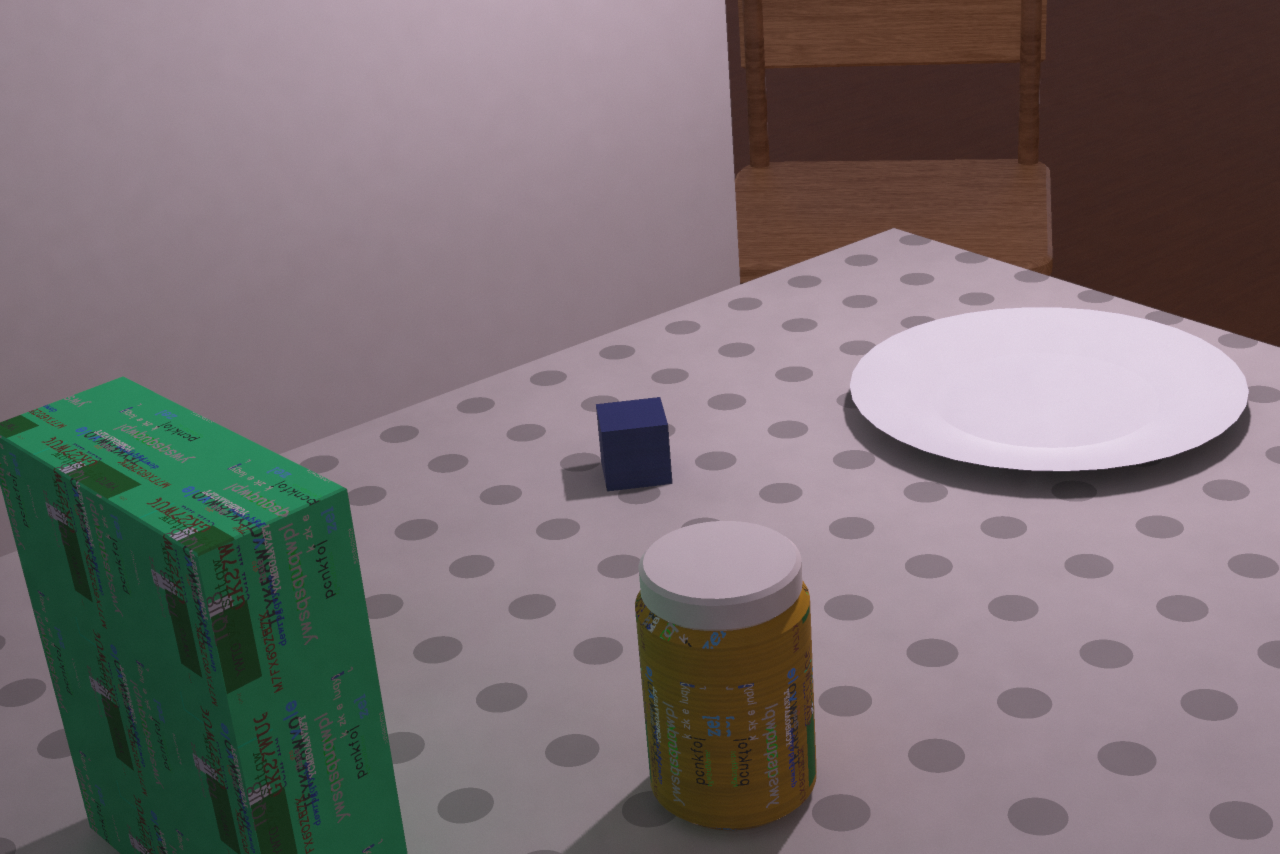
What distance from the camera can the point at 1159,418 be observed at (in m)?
1.04

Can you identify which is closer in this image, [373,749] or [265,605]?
[265,605]

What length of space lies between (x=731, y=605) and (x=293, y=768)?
17.7 cm

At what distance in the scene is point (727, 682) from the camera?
2.312 ft

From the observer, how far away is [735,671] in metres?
0.70

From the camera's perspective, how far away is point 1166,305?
3160mm

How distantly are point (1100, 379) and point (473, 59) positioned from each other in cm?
53.9

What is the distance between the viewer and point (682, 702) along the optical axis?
715 millimetres

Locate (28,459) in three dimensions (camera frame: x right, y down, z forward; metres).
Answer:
(-0.231, 0.012, 0.670)

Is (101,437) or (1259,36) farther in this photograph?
(1259,36)

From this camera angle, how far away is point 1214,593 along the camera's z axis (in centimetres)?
88.1

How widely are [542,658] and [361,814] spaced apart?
0.698 feet

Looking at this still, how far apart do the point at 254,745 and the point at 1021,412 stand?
588 mm

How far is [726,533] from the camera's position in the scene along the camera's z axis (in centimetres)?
73.9

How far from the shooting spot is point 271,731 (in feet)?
2.06

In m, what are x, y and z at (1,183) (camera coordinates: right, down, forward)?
(-0.415, -0.158, 1.152)

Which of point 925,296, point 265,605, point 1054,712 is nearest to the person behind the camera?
point 265,605

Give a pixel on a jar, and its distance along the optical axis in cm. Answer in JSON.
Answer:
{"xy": [727, 674], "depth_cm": 70.3}
